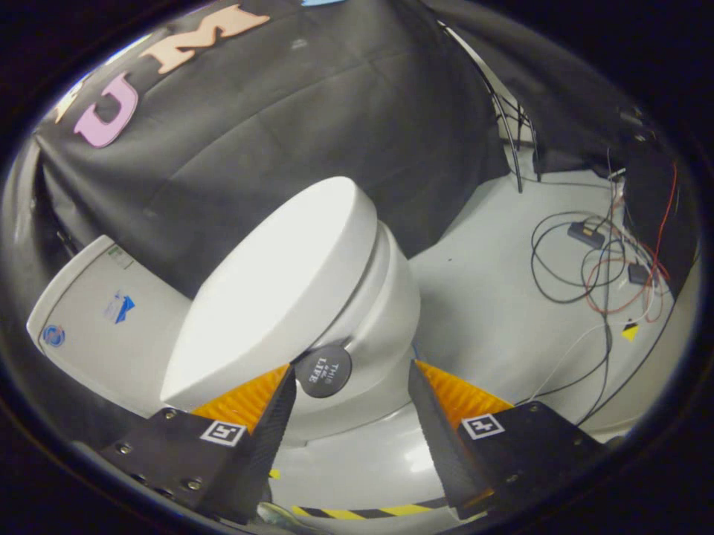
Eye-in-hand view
quick q: the surface at [522, 337] under 1000 mm from the cam? Answer: yep
Please identify which of the surface at [205, 276] and the surface at [282, 191] is nearest the camera. Answer: the surface at [282, 191]
Find the depth of the surface at [217, 188]. Answer: 561 mm
Please tell me the depth of the surface at [293, 178] as seen from the camera. Answer: 596 mm
